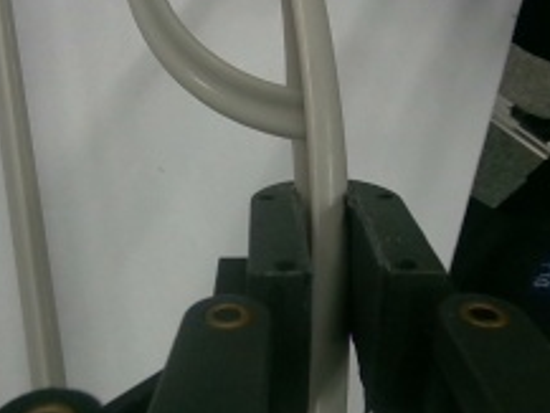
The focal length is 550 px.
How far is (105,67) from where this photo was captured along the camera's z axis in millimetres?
188

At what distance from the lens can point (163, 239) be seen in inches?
6.81

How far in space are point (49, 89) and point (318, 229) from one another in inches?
5.04

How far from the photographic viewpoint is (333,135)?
8.7 centimetres

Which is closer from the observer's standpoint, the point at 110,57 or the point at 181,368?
the point at 181,368

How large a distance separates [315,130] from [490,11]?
25.6cm

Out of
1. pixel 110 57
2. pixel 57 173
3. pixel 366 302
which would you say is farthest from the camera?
pixel 110 57

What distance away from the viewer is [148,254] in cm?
16.9

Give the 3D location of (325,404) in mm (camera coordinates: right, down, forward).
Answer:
(8, 31, 87)

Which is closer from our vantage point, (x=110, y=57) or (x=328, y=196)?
(x=328, y=196)

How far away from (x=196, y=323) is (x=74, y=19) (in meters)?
0.161

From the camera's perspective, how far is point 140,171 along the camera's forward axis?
0.587 feet

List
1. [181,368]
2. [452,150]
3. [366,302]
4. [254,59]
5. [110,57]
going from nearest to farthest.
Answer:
[181,368] → [366,302] → [110,57] → [254,59] → [452,150]

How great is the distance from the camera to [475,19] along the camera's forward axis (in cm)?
28.7

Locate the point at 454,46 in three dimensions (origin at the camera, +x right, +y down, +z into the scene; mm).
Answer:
(90, -80, 271)

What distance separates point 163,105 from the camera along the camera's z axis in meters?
0.192

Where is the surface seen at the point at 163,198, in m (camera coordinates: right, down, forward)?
(-0.036, -0.003, 0.178)

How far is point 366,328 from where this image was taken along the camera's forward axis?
79mm

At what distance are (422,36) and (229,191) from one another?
0.452ft

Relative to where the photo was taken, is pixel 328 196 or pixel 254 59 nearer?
pixel 328 196

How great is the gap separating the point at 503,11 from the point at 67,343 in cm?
27.9

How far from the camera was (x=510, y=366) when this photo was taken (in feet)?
0.186

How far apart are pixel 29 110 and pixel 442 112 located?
17.3cm
